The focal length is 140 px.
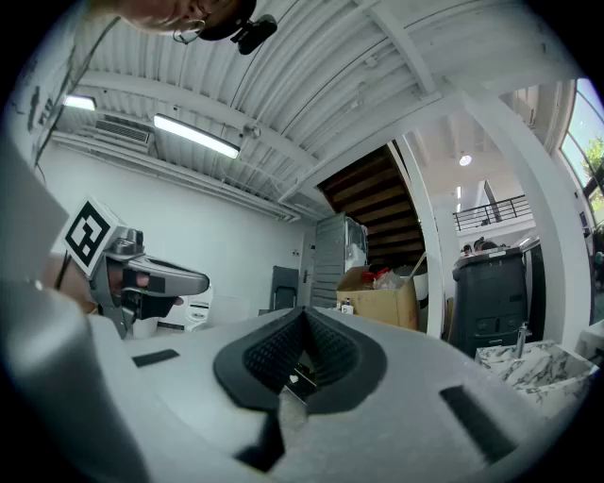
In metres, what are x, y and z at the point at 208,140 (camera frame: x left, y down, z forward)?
(1.125, -1.144, 1.291)

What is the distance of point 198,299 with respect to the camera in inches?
75.70

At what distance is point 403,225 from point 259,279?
110.08 inches

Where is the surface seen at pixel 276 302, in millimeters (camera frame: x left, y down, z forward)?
(535, 1304, 2666)

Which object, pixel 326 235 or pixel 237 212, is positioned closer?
pixel 326 235

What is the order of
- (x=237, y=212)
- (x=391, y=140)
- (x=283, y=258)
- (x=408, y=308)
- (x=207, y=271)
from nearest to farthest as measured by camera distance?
(x=408, y=308), (x=391, y=140), (x=207, y=271), (x=237, y=212), (x=283, y=258)

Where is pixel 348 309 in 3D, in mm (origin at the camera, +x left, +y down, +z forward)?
(-326, 529, 941)

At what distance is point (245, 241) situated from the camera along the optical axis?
274.1cm

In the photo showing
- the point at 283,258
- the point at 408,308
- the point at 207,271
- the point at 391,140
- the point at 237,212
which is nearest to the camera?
the point at 408,308

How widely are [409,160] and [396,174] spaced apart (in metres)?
0.60

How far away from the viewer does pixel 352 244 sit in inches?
63.44

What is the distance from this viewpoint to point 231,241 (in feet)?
8.39

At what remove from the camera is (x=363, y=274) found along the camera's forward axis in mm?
1344

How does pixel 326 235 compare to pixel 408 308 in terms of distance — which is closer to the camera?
pixel 408 308

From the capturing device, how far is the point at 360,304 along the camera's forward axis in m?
0.94

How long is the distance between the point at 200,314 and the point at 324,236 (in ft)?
7.26

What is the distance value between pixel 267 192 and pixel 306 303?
270.9 centimetres

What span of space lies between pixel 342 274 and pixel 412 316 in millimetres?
780

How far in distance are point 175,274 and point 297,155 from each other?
6.581 feet

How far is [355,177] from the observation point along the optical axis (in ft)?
6.50

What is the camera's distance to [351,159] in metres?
1.65

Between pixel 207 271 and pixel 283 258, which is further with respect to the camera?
pixel 283 258

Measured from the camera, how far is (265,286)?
109.45 inches
